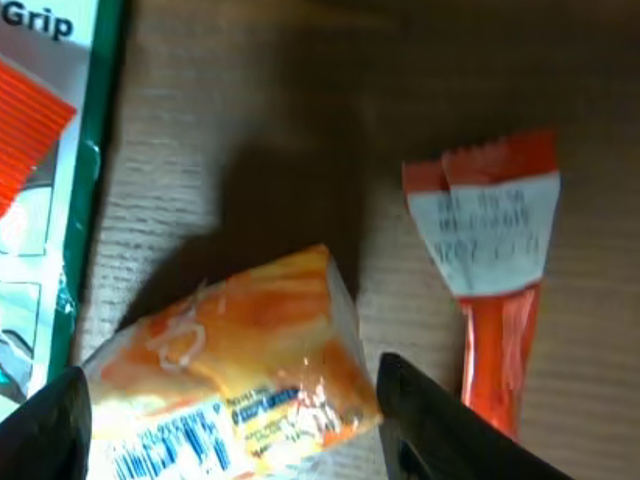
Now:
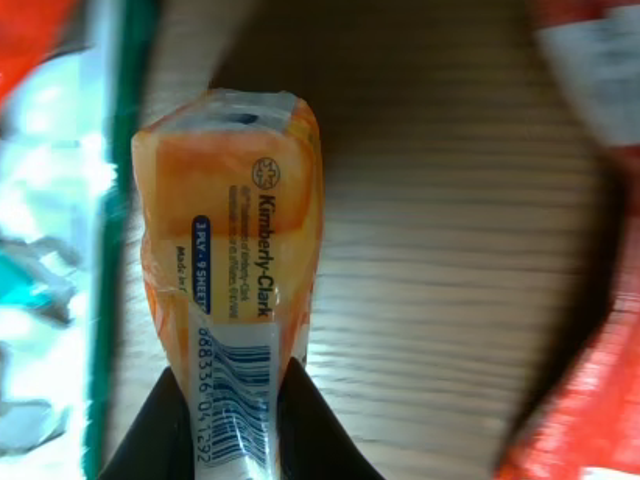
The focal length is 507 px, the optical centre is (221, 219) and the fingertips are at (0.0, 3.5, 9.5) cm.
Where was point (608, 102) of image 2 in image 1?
[446, 258]
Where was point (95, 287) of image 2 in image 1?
[49, 370]
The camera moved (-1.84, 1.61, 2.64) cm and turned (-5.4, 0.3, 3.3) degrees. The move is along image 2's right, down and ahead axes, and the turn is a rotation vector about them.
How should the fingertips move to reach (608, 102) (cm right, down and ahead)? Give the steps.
In image 1: (446, 258)
Lens distortion: small
Corrected for the turn = (446, 258) rotated by (5.4, -0.3, -3.3) degrees = (443, 197)
Disparity in x = 443 - 608 = -165 px
Pixels from centre = 443 - 221 = 222 px
Depth = (focal length * move right - pixels from centre * move ahead) / disparity = (507 * (-1.84) - 222 * 2.64) / (-165) = (-932.88 - 586.08) / (-165) = -1518.96 / (-165) = 9.2 cm
Right of the camera = (x - centre x) * depth / focal length = (608 - 221) * 9.2 / 507 = 7.0 cm
Down from the camera = (y - centre y) * depth / focal length = (102 - 219) * 9.2 / 507 = -2.1 cm
Offset = (right, down, depth) - fingertips = (7.0, -2.1, 9.2) - (0.0, 3.5, 9.5) = (7.0, -5.6, -0.3) cm
Would closing now pinch that exact spot? no
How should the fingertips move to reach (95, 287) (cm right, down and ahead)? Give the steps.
In image 1: (49, 370)
Lens distortion: small
Corrected for the turn = (49, 370) rotated by (5.4, -0.3, -3.3) degrees = (58, 329)
Disparity in y = 329 - 287 = 42 px
Pixels from centre = 329 - 219 = 110 px
Depth = (focal length * move down - pixels from centre * move ahead) / disparity = (507 * 1.61 - 110 * 2.64) / 42 = (816.27 - 290.4) / 42 = 525.87 / 42 = 12.5 cm
Right of the camera = (x - centre x) * depth / focal length = (95 - 221) * 12.5 / 507 = -3.1 cm
Down from the camera = (y - centre y) * depth / focal length = (287 - 219) * 12.5 / 507 = 1.7 cm
Offset = (right, down, depth) - fingertips = (-3.1, 1.7, 12.5) - (0.0, 3.5, 9.5) = (-3.1, -1.8, 3.0) cm
Would closing now pinch that exact spot? no
